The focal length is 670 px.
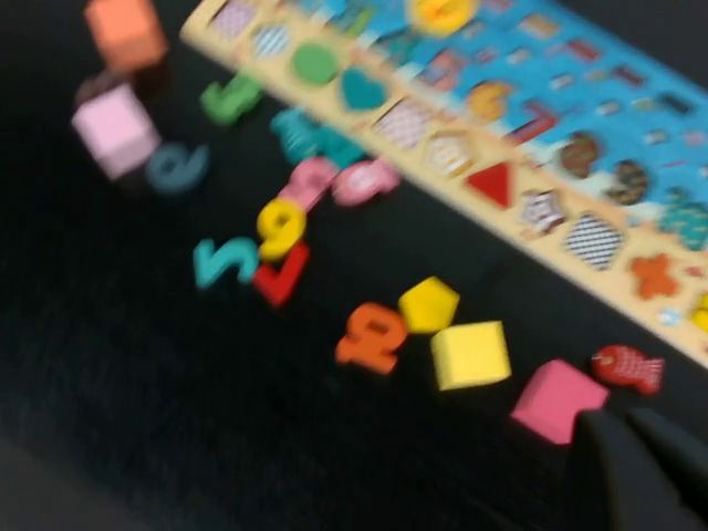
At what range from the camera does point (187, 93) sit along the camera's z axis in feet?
1.689

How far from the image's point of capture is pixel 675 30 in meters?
0.561

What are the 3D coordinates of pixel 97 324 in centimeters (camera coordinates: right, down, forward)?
(-16.6, 3.4, 45.2)

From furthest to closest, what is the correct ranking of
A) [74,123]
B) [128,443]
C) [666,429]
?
[74,123] > [128,443] > [666,429]

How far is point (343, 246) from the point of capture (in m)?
0.493

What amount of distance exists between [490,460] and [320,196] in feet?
0.732

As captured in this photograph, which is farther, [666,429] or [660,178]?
[660,178]

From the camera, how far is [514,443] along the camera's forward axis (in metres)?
0.455

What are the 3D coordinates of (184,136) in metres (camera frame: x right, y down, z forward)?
(-0.121, -0.103, 0.504)

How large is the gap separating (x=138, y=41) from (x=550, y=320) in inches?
14.45

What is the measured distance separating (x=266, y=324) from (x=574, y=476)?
36.3 centimetres

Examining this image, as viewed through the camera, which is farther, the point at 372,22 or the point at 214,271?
the point at 372,22

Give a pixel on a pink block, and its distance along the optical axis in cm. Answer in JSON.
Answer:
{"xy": [556, 399], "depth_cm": 43.6}

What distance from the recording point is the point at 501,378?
1.546 ft

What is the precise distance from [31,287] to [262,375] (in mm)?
169

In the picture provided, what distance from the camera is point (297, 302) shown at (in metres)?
0.471

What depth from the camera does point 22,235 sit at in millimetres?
471

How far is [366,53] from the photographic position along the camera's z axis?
53.3 centimetres
